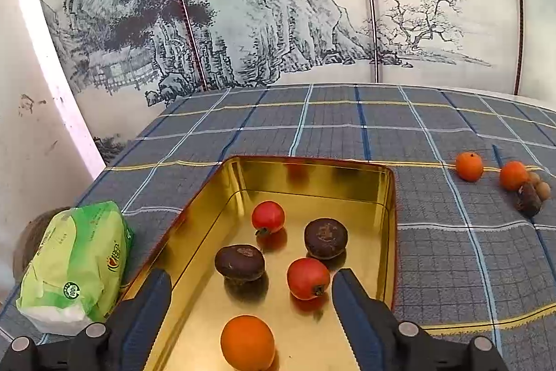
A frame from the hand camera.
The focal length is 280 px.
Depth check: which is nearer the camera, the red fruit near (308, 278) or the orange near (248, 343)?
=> orange
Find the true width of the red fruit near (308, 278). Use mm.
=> 32
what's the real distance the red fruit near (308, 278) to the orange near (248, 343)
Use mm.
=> 66
